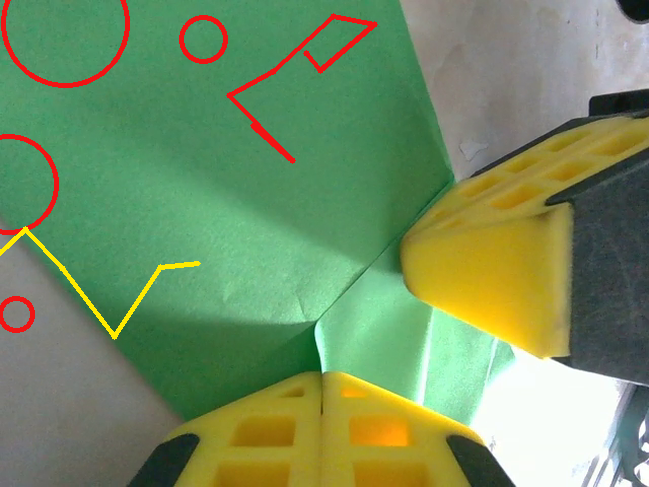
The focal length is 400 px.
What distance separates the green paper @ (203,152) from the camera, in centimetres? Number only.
7.3
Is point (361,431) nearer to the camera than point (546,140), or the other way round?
point (361,431)
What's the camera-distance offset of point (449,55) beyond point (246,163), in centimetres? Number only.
3.6
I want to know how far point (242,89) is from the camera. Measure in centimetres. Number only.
7.7
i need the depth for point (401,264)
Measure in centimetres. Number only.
10.6
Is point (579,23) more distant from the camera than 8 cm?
Yes.
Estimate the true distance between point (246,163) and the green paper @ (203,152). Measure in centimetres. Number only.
0.9
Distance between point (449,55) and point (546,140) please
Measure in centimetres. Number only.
3.7
